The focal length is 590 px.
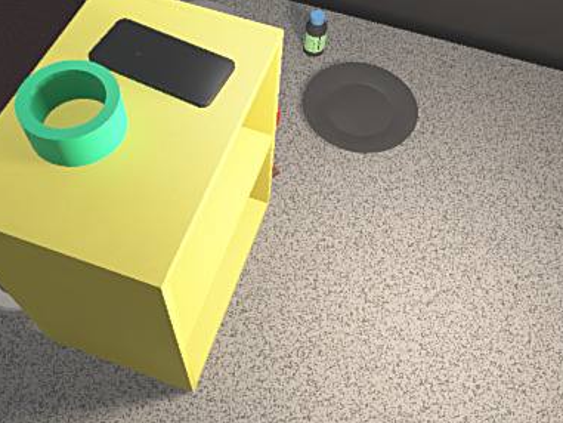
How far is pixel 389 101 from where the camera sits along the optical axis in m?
1.21

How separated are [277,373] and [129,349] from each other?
244mm

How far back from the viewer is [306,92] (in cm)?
119.6

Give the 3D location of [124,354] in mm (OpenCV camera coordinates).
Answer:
(-221, 200, 851)

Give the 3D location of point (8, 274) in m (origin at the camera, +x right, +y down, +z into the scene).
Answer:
(-0.317, 0.072, 0.691)

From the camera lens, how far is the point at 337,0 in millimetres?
1551

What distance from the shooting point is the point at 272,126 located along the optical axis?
0.87 meters

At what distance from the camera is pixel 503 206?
1111mm

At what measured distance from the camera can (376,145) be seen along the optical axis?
114.5cm

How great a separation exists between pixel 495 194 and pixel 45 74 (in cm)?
84.0

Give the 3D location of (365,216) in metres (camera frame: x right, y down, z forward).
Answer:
(0.153, 0.009, 1.084)

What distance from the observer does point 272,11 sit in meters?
1.33

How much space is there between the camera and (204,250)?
2.604ft

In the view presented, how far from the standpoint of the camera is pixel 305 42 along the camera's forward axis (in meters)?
1.24
